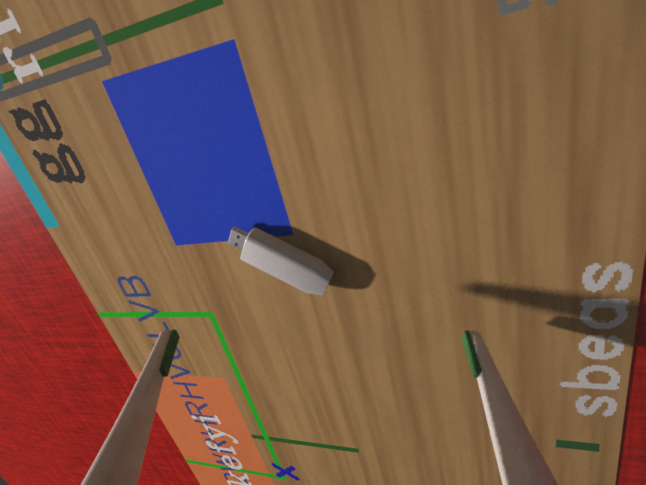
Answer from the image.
- Is the fingertip distance to the plug located at (x=282, y=260) shorter than 0.76 inches?
A) Yes B) No
- B)
- What lateral offset separates the spot at (x=209, y=439) from the gripper's fingertips?
A) left: 2.6 inches B) right: 2.6 inches
- A)
- The spot at (x=83, y=372), left or right of the fingertips, and how much?
A) left: 5.8 inches B) right: 5.8 inches
- A)
- Is the fingertip distance to the spot at (x=395, y=11) shorter than 9 inches?
A) Yes B) No
- A)
